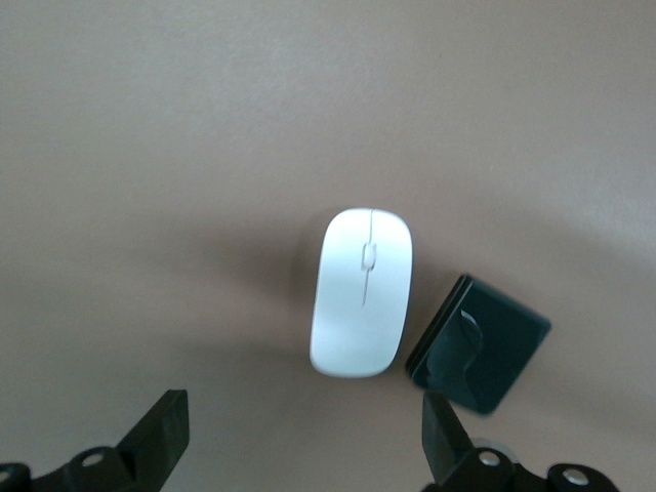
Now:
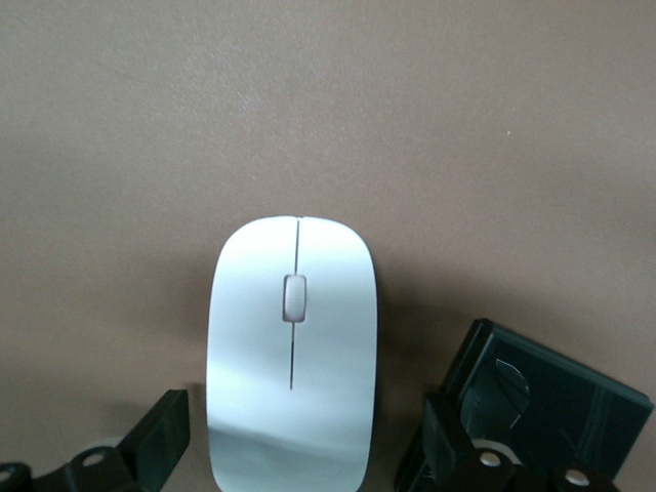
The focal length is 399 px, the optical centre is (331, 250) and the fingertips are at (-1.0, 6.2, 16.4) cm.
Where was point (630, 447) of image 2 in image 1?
[532, 355]
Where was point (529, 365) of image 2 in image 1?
[487, 310]
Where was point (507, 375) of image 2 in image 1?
[469, 324]
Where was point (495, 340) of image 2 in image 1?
[472, 289]
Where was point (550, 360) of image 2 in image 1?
[500, 302]
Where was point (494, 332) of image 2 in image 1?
[472, 283]
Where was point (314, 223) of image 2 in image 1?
[380, 214]
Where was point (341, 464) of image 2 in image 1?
[381, 355]
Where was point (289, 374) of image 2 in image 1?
[362, 298]
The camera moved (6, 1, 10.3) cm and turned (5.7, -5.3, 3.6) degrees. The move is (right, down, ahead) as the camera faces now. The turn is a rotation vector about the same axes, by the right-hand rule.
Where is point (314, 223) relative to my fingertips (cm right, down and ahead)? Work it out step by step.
Match in image 1: (380, 214)
Lens distortion: small
Without the rotation = (380, 214) rotated by (-5.7, 5.3, -3.6) degrees = (417, 249)
Shift in x = 417 - 314 = 103 px
Pixels from centre = 417 - 331 = 86 px
Depth = (focal length × move right - pixels from centre × move ahead) / shift = (399 × 6 - 86 × 10.3) / 103 = (2394 - 885.8) / 103 = 1508.2 / 103 = 14.6 cm
Right of the camera = (x - centre x) × depth / focal length = (314 - 331) × 14.6 / 399 = -0.6 cm
Down from the camera = (y - centre y) × depth / focal length = (223 - 250) × 14.6 / 399 = -1.0 cm
Offset = (right, down, depth) - fingertips = (-0.6, -1.0, 14.6) - (-1.0, 6.2, 16.4) = (0.4, -7.2, -1.8) cm
Is that point where the fingertips would close? no
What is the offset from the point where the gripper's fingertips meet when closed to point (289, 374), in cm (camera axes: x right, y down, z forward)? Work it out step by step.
Match in image 1: (362, 298)
Lens distortion: small
Without the rotation = (362, 298) rotated by (-5.7, 5.3, -3.6) degrees = (405, 336)
Shift in x = 405 - 289 = 116 px
Pixels from centre = 405 - 331 = 74 px
Depth = (focal length × move right - pixels from centre × move ahead) / shift = (399 × 6 - 74 × 10.3) / 116 = (2394 - 762.2) / 116 = 1631.8 / 116 = 14.1 cm
Right of the camera = (x - centre x) × depth / focal length = (289 - 331) × 14.1 / 399 = -1.5 cm
Down from the camera = (y - centre y) × depth / focal length = (374 - 250) × 14.1 / 399 = 4.4 cm
Offset = (right, down, depth) - fingertips = (-1.5, 4.4, 14.1) - (-1.0, 6.2, 16.4) = (-0.5, -1.8, -2.3) cm
Is that point where the fingertips would close? no
